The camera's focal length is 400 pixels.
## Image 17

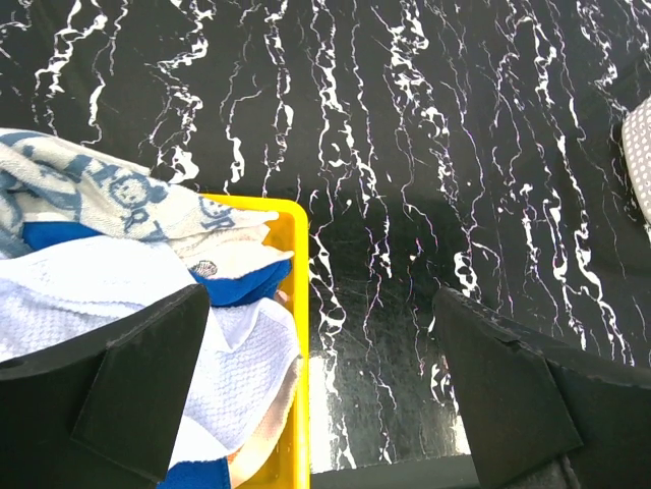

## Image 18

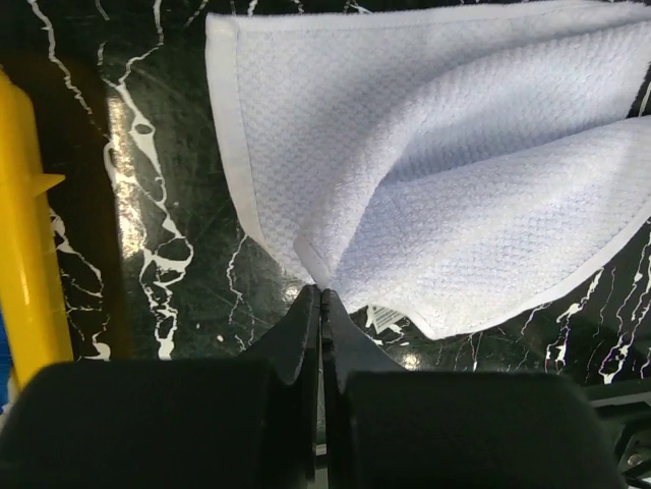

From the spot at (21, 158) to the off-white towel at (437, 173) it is 0.164 m.
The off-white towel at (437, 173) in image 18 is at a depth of 0.188 m.
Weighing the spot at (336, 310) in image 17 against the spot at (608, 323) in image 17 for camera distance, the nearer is the spot at (336, 310) in image 17.
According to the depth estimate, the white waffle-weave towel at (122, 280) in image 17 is 0.274 m from the camera.
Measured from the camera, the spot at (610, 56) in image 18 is 0.201 m away.
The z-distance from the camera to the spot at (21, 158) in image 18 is 0.130 m.
